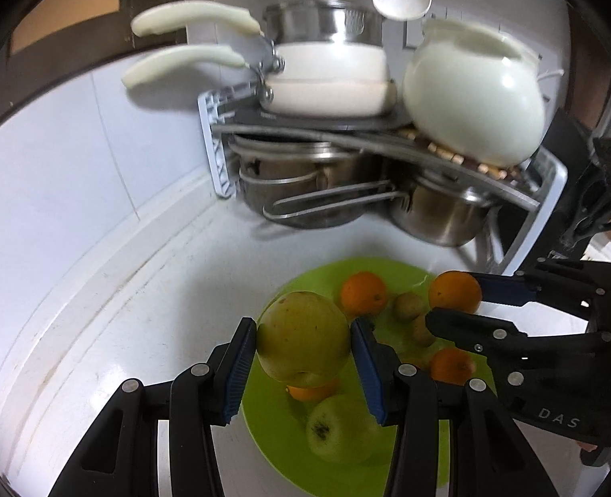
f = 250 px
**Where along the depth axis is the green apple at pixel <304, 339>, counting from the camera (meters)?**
I'd estimate 0.102 m.

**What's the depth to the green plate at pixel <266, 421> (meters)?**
0.140 m or so.

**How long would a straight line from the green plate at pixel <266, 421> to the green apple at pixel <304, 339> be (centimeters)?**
Around 9.3 cm.

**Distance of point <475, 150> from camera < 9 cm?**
Nope.

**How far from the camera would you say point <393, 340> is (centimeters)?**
Depth: 19.6 cm.

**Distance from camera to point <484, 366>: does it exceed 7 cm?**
Yep.

